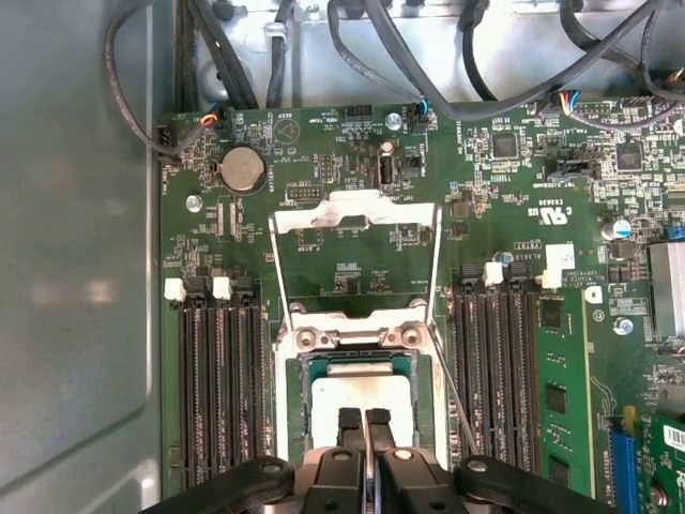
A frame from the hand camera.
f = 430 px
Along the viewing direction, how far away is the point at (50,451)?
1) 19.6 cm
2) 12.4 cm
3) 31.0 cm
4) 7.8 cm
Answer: 2
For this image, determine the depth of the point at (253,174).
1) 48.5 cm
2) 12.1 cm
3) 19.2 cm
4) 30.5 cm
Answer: 3
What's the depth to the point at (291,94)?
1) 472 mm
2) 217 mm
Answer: 2
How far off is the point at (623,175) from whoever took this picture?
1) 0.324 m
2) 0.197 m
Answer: 2
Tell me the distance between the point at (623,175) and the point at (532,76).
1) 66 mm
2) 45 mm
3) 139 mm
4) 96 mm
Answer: 1
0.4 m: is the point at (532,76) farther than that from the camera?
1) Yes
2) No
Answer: 2
